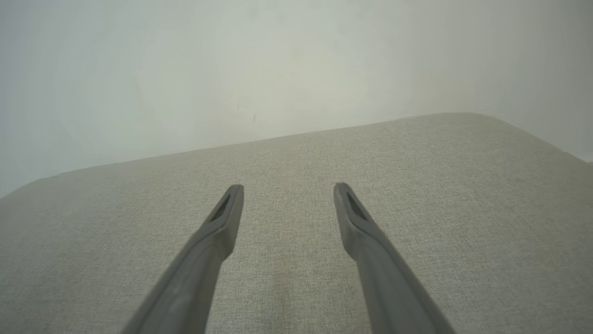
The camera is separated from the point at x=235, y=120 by twenty-four inches.
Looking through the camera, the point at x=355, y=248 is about three inches away.
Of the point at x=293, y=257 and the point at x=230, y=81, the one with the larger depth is the point at x=230, y=81.
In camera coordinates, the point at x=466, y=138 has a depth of thirteen inches.
